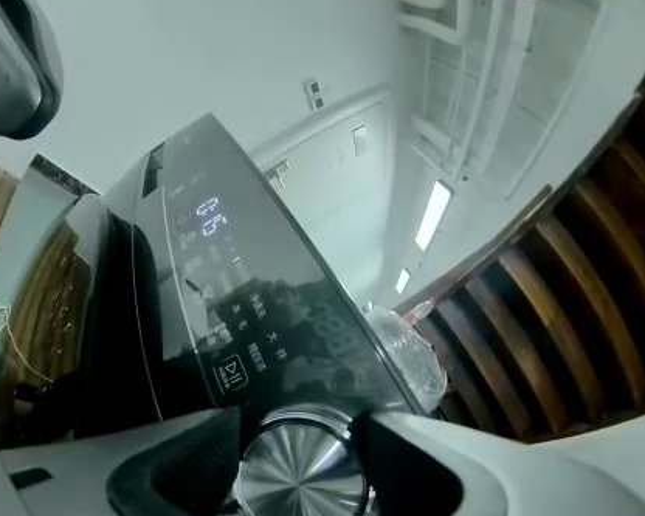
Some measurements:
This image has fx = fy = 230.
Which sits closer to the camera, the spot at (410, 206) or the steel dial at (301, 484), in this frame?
steel dial at (301, 484)
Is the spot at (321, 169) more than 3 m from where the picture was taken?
No
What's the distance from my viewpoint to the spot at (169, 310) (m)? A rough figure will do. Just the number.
0.13
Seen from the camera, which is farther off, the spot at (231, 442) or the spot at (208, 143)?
spot at (208, 143)
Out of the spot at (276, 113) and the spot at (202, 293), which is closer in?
spot at (202, 293)
